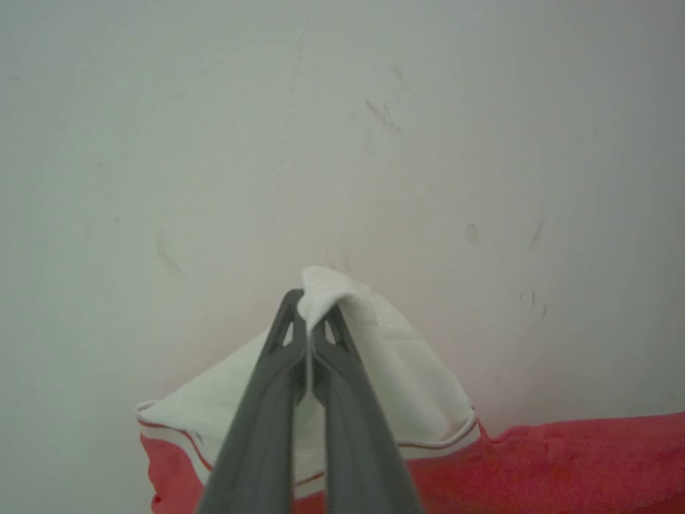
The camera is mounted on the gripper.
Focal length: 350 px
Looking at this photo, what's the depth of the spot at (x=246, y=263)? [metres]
0.204 metres
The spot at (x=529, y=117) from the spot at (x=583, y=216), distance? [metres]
0.097 metres
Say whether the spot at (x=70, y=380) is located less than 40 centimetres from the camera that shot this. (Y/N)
Y
